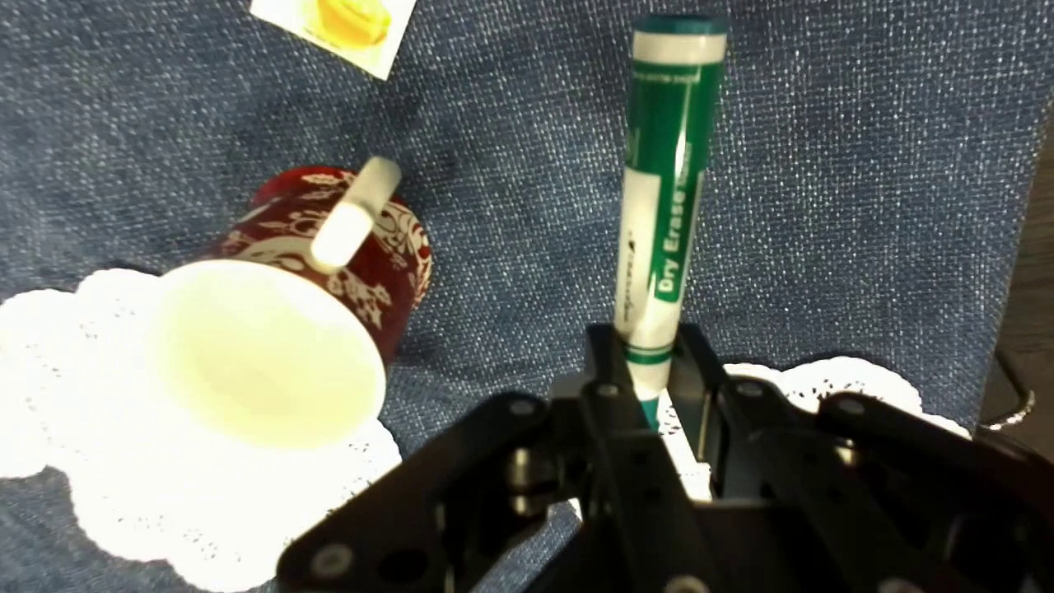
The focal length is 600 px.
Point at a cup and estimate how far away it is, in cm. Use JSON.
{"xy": [280, 315], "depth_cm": 21.3}
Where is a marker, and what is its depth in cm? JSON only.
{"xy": [678, 42], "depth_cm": 11.5}
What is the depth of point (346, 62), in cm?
24.8
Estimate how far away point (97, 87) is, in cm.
25.9
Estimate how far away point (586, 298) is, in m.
0.31
